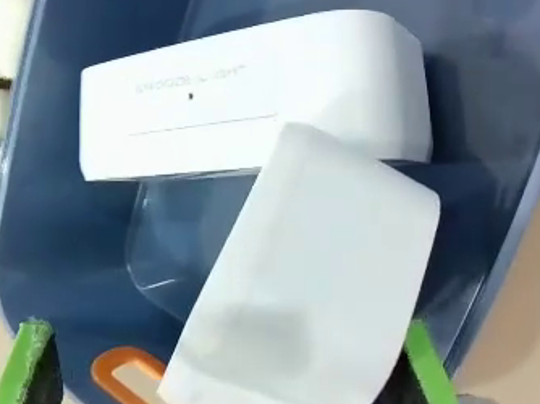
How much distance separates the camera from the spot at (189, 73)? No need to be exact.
Roughly 0.20 m.
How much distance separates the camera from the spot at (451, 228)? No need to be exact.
Roughly 0.24 m.
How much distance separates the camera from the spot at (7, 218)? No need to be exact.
Roughly 0.25 m.
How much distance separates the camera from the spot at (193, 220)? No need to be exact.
Roughly 0.30 m.
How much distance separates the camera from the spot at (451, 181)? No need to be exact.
Roughly 0.23 m.
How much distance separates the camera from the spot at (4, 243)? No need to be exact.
Roughly 0.25 m.
